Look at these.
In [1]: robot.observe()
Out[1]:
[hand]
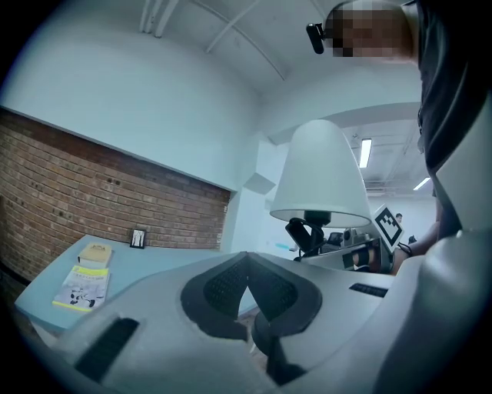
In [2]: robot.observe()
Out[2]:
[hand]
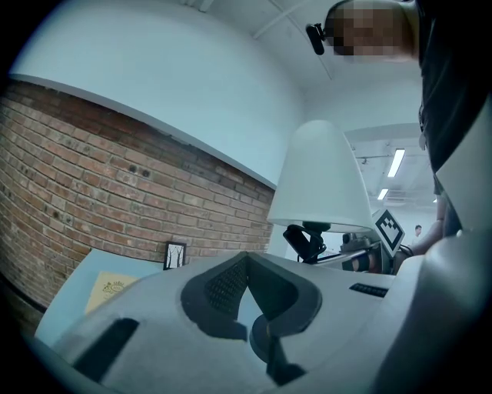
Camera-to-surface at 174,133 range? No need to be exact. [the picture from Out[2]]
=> The camera's distance to the surface at 174,133 comes out to 0.5 m.
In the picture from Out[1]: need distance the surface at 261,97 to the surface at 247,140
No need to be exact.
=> The distance from the surface at 261,97 to the surface at 247,140 is 1.1 m.
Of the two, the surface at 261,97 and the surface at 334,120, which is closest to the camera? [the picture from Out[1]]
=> Between the surface at 261,97 and the surface at 334,120, the lens is nearest to the surface at 334,120.
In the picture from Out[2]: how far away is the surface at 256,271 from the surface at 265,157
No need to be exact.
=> The surface at 265,157 and the surface at 256,271 sit about 0.8 m from each other.
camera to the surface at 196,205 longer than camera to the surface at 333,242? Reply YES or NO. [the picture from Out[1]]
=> NO
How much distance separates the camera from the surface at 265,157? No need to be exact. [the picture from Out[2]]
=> The depth of the surface at 265,157 is 0.8 m.
